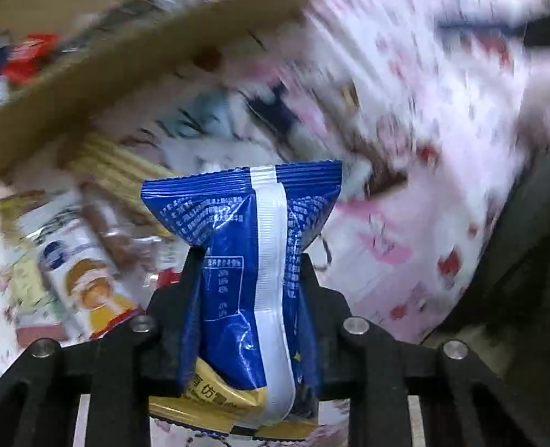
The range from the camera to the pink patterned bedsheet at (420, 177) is 226 millimeters.
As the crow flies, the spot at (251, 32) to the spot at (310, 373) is 230 millimeters.
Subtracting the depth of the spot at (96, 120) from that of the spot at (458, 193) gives 44 millimeters.
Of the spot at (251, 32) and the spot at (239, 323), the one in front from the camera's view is the spot at (239, 323).
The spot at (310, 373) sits 77 millimeters from the camera.
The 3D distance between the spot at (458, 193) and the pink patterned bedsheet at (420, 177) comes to 40 millimeters.
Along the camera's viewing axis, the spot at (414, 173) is 225 millimeters out.
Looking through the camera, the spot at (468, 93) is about 254 millimeters away.
